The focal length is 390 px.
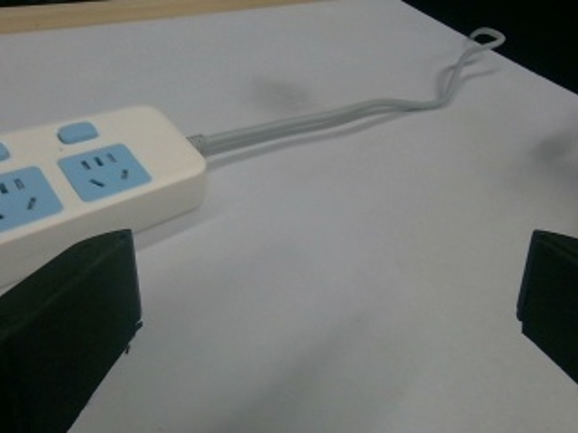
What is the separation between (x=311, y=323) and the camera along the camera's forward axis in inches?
7.95

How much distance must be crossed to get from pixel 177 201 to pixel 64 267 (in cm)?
14.6

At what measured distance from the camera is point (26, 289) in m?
0.06

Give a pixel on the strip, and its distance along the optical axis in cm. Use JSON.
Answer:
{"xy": [46, 193], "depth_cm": 17.6}

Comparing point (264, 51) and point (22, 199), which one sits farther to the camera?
point (264, 51)

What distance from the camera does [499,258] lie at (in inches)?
10.54

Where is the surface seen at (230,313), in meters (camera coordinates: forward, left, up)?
(0.195, 0.029, -0.048)

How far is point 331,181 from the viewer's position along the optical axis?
0.918 feet

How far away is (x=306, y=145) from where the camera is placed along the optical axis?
0.30 m

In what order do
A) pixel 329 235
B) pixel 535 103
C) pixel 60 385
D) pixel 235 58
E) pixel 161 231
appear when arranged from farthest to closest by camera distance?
pixel 535 103 → pixel 235 58 → pixel 329 235 → pixel 161 231 → pixel 60 385

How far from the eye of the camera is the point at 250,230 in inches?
9.20

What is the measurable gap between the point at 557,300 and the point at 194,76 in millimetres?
314

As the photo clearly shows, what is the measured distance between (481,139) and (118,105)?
1.049 feet

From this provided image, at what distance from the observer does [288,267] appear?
22.2 cm

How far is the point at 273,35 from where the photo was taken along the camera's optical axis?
1.363 feet

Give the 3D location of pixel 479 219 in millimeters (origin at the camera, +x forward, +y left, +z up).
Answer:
(292, -143, -2)

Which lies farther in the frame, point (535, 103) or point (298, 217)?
point (535, 103)

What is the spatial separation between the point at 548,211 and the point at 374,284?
0.19 meters
